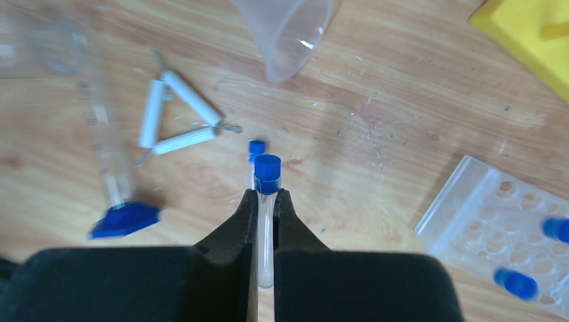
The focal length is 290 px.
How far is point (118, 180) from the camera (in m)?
0.261
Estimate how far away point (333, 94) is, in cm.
21.8
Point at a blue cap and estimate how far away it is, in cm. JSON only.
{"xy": [267, 161], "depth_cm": 13.4}
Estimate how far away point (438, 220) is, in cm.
23.3
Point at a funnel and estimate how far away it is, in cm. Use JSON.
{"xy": [287, 23], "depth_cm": 20.7}
